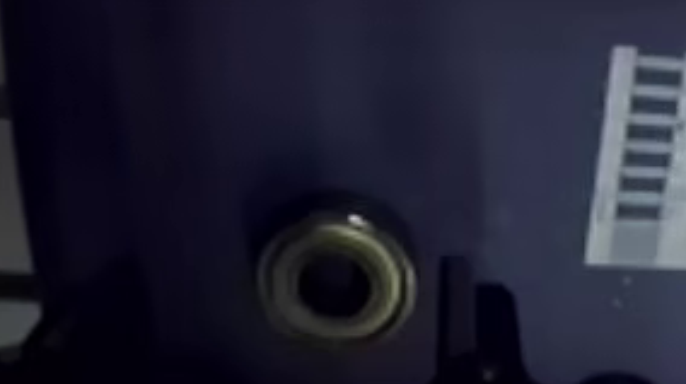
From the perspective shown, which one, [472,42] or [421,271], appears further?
[421,271]

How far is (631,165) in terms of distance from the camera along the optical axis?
0.615 ft

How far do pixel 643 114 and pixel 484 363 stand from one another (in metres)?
0.079

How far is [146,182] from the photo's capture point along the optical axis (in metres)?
0.202

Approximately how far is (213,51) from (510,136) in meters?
0.064

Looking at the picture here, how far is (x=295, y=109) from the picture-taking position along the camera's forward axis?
0.192m

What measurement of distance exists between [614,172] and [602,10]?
3.5cm

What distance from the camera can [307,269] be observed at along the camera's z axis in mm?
201

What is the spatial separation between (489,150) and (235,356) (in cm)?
7.9

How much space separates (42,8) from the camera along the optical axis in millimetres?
172

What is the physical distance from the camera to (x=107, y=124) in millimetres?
197

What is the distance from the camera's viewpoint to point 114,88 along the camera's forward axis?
0.194 meters

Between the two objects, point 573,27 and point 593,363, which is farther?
point 593,363

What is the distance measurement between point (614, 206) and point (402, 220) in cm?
4.6

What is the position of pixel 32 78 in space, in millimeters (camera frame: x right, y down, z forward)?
(-61, -22, 174)

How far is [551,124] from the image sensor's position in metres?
0.186

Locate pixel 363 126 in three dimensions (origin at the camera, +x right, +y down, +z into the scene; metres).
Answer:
(0.004, -0.013, 0.191)

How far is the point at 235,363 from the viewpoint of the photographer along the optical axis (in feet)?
0.723

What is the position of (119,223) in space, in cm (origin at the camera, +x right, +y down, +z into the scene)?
(-5.1, 0.7, 20.5)

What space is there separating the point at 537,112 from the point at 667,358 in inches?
2.75

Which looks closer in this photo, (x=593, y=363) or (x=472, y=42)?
(x=472, y=42)
